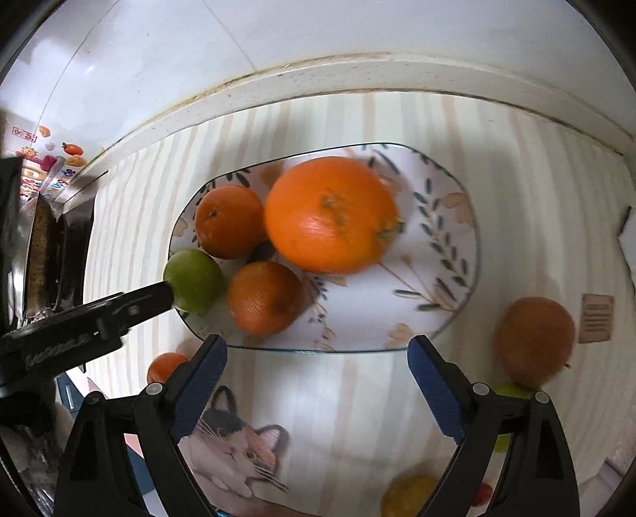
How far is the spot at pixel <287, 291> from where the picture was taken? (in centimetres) Estimated at 16.1 cm.
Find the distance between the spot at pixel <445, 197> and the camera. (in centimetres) Close to 16.2 cm.
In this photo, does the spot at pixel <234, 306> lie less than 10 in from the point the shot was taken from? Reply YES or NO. YES.
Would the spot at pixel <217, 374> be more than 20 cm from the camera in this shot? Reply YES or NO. NO.
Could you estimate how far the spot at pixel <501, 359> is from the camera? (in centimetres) I'd say 13.2 cm.
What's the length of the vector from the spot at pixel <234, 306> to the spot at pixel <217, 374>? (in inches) Around 2.6 in.
